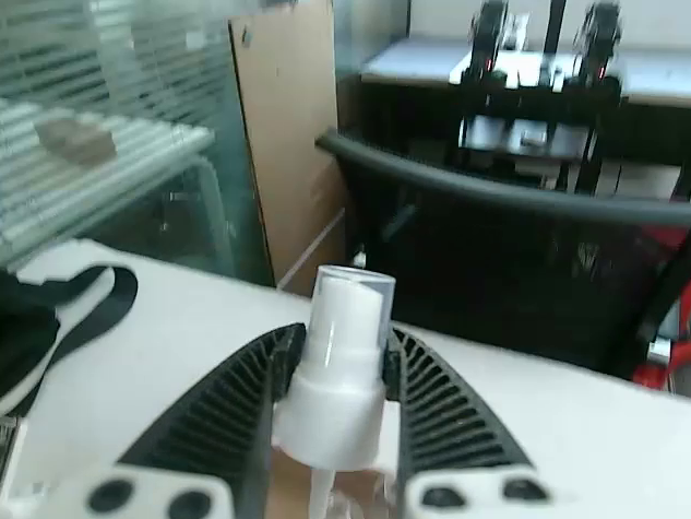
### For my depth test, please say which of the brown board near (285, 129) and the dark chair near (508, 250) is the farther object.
The brown board

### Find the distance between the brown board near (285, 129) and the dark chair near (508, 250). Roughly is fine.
67cm

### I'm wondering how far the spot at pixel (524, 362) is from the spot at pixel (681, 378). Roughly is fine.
104cm

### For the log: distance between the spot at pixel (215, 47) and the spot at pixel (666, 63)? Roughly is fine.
142cm

